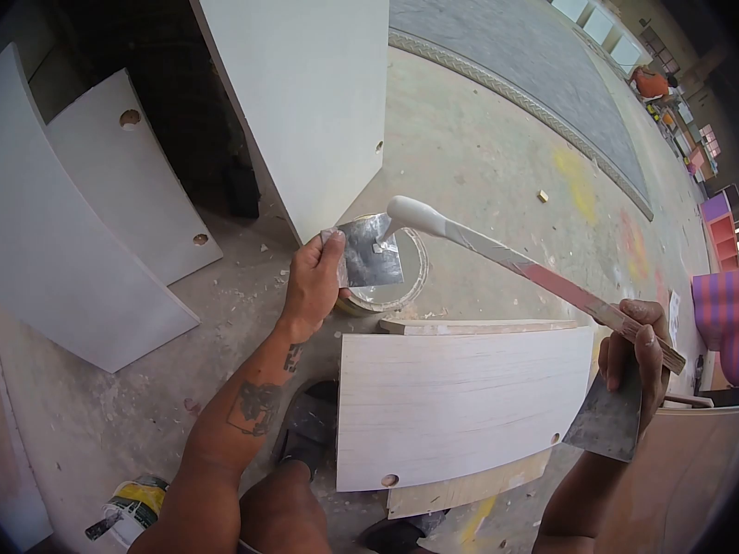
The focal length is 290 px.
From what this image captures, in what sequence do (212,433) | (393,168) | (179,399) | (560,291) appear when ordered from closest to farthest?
(560,291), (212,433), (179,399), (393,168)

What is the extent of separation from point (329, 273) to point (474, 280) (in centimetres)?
50.4

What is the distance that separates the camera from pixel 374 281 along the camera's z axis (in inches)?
15.02

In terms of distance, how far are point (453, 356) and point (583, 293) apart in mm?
336

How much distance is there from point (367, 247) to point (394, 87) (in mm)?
742

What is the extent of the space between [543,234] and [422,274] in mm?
620

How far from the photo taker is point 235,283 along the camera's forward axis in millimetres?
591

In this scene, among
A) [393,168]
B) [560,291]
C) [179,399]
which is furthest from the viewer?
[393,168]

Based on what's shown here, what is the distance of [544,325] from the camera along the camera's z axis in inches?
21.53

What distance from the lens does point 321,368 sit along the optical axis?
1.964 feet

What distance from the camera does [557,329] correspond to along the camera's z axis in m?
0.550

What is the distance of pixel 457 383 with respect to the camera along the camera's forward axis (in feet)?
1.569

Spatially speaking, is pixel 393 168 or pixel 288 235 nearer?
pixel 288 235

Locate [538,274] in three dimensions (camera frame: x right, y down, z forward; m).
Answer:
(0.134, -0.002, 0.196)

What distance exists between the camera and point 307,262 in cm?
33.8

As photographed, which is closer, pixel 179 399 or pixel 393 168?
pixel 179 399

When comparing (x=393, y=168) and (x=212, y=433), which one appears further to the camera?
(x=393, y=168)

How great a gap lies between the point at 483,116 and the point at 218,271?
1004 millimetres

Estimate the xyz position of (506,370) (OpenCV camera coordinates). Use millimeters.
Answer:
(278, 188, 504)

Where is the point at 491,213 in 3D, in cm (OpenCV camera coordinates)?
(36.8, -19.0, 78.4)

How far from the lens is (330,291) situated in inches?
13.00

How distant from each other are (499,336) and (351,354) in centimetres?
29.4

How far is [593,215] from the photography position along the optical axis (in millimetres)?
926
